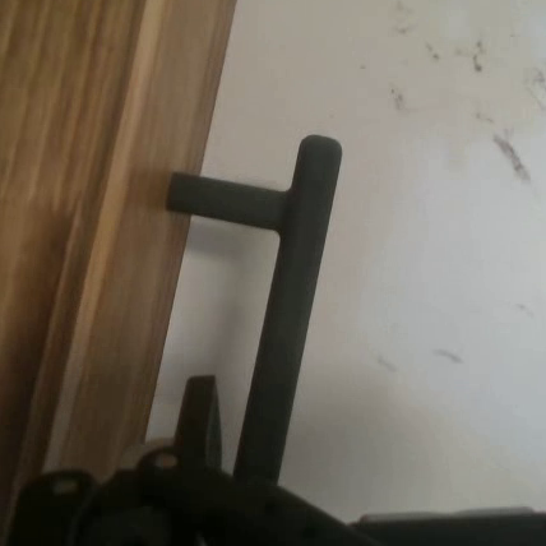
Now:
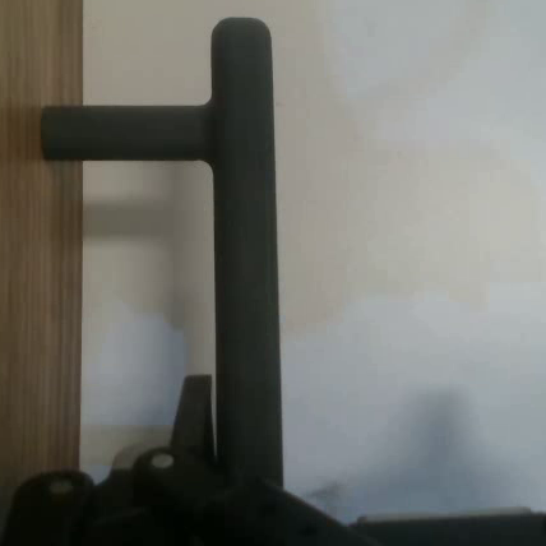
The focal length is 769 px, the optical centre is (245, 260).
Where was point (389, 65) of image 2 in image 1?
out of view
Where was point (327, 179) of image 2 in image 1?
out of view
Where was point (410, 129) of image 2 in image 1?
out of view
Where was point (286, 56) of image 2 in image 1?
out of view
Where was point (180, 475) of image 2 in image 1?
on the gripper
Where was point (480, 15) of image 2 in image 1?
out of view
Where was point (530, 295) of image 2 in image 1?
out of view
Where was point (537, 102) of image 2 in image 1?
out of view
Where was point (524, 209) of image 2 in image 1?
out of view
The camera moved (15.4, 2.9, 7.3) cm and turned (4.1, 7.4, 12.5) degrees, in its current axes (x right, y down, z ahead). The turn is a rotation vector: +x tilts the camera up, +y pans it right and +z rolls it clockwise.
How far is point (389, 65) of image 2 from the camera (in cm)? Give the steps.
Match in image 1: out of view, so can't triangulate
Estimated depth: about 26.0 cm
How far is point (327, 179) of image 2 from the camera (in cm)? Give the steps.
Match in image 1: out of view, so can't triangulate
Estimated depth: about 25.5 cm
